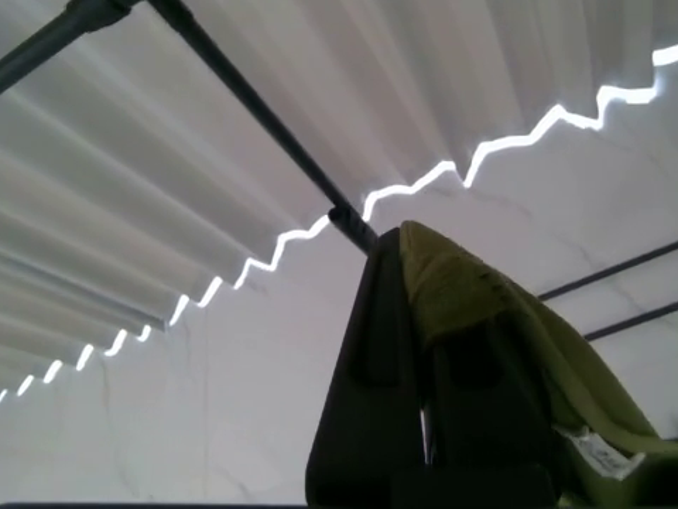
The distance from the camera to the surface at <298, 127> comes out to 4.3 ft.
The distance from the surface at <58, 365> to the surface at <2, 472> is 1.6 ft.
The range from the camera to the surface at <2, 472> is 6.5 ft.
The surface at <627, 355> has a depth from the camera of 3.4 ft.
